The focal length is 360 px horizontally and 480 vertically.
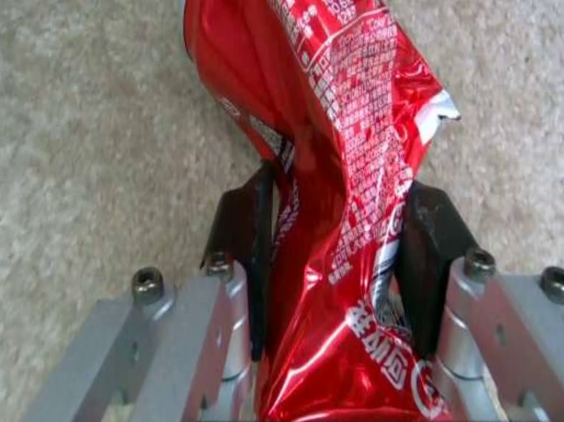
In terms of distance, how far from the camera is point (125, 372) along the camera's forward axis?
0.074 meters

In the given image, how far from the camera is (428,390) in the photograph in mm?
94

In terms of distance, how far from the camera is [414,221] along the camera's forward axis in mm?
100

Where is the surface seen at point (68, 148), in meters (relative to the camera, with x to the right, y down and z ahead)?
(-0.075, -0.017, 0.126)

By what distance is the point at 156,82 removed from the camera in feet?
0.447

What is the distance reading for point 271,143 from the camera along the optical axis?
11.9cm

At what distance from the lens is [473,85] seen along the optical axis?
15.5 centimetres

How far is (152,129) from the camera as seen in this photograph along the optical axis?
132mm

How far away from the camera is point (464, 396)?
8.6cm

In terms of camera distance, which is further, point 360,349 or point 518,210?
point 518,210

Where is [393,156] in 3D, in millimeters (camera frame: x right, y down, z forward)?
(33, -12, 102)

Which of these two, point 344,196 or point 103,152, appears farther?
point 103,152

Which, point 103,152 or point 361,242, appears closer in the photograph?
point 361,242

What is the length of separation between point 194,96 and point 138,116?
0.070ft

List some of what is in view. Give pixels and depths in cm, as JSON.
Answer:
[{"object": "beige carpet floor", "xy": [54, 110], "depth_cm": 12.9}, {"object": "crushed red can", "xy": [324, 169], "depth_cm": 10.2}]

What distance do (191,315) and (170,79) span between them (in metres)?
0.089

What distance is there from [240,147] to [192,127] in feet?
0.062

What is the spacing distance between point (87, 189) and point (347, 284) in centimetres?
9.2
